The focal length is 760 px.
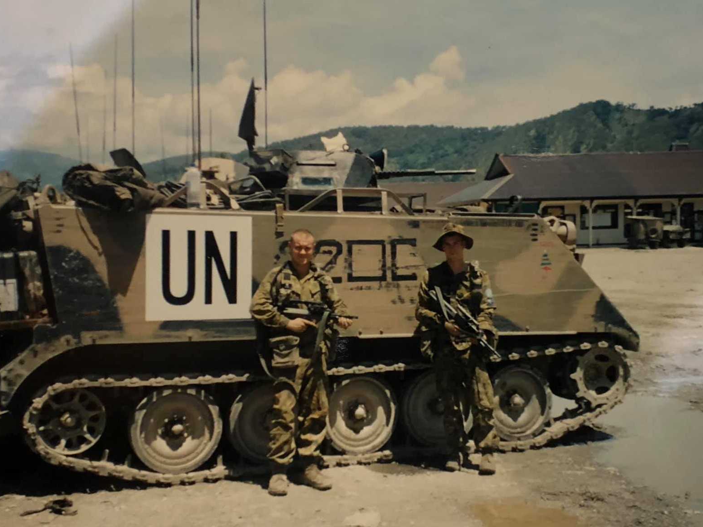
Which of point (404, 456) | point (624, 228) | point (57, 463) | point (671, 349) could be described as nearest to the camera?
point (57, 463)

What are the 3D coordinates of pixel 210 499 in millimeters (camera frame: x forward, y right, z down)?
(6019, -1113, 1862)

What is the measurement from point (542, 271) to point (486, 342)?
1.23 metres

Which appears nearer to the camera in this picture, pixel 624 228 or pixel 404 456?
pixel 404 456

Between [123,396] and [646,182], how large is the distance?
135ft

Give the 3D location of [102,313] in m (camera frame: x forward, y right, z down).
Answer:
(6.15, -1.99, 0.40)

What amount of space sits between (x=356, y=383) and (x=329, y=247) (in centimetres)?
132

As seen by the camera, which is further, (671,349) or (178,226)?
(671,349)

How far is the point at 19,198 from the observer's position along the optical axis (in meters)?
6.82

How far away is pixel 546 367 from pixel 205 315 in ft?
11.7

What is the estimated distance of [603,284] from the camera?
21.3m

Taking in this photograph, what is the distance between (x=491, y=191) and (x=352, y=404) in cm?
3514

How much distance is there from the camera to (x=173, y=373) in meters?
6.55

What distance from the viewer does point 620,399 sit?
744cm

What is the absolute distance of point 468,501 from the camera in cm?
583

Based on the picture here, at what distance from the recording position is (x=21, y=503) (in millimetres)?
5977

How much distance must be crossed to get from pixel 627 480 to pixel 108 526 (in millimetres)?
4103

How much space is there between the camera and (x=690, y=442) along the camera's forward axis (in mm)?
7176

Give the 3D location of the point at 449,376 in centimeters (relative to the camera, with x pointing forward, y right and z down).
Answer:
(669, 87, 101)

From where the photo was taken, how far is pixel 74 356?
20.9 ft

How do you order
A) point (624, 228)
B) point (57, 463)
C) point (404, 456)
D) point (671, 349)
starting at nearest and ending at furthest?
point (57, 463) < point (404, 456) < point (671, 349) < point (624, 228)

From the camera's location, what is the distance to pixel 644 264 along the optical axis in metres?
27.6

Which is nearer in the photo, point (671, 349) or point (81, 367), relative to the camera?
point (81, 367)
